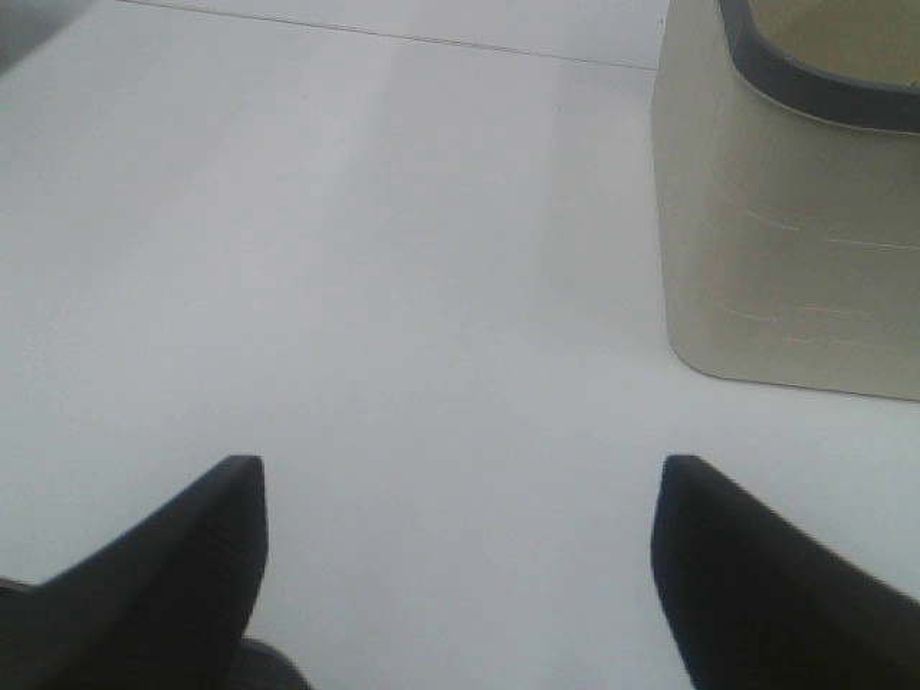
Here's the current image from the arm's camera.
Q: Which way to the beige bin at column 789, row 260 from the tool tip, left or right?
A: Looks like right.
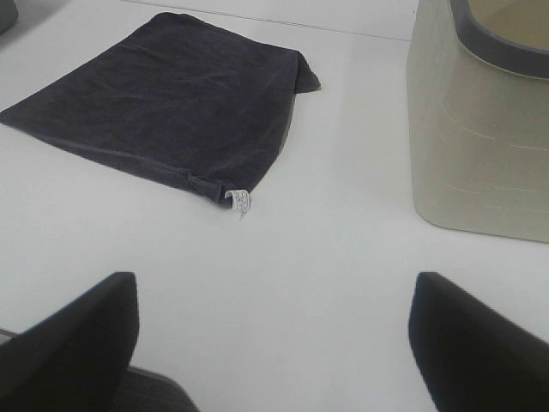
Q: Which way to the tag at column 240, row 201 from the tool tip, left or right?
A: Looks like left.
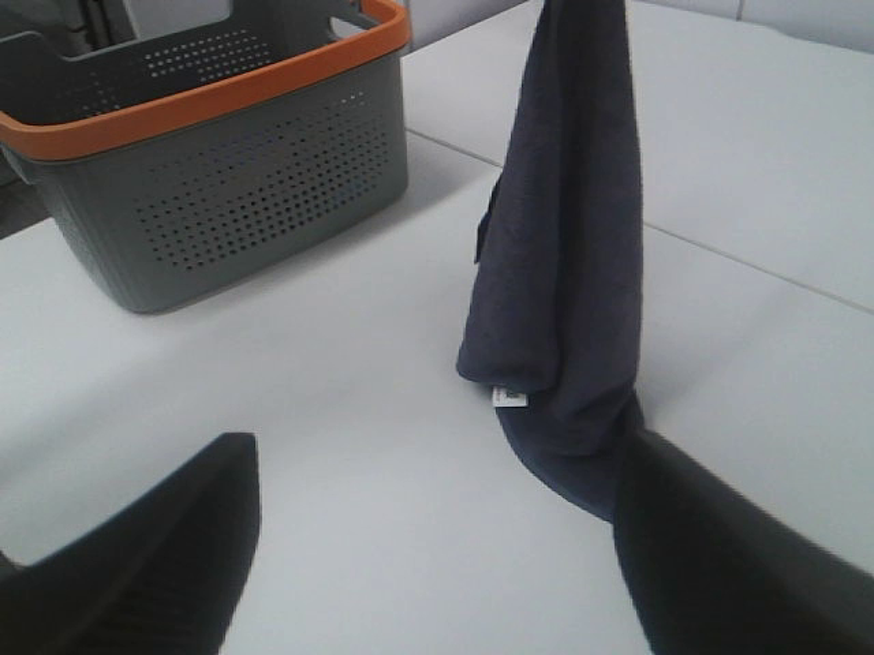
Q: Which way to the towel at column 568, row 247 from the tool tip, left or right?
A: Looks like right.
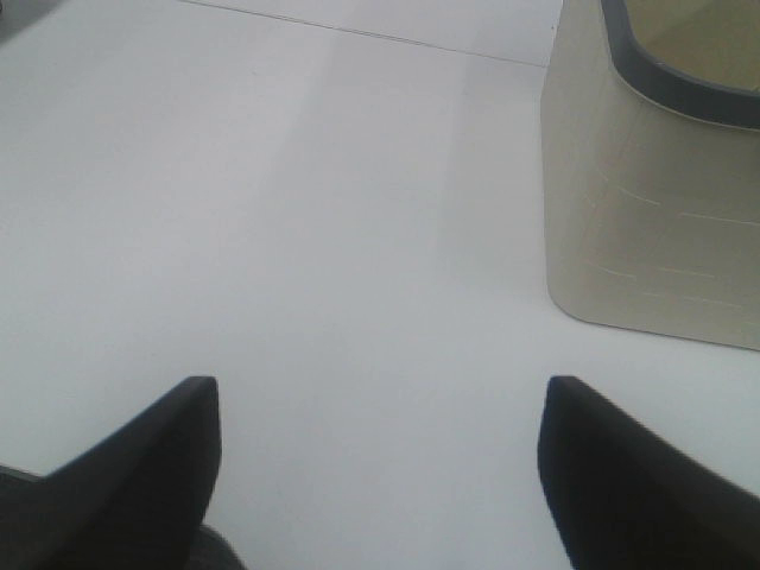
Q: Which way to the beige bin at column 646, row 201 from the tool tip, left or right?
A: Looks like right.
